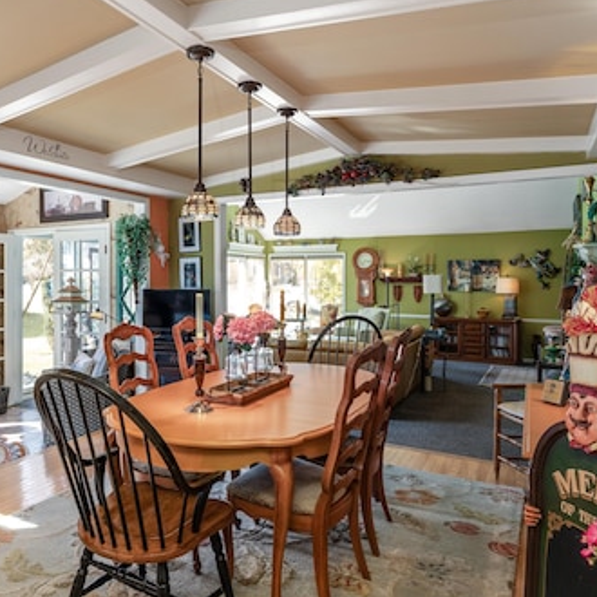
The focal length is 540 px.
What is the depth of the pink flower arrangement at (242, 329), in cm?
283.4
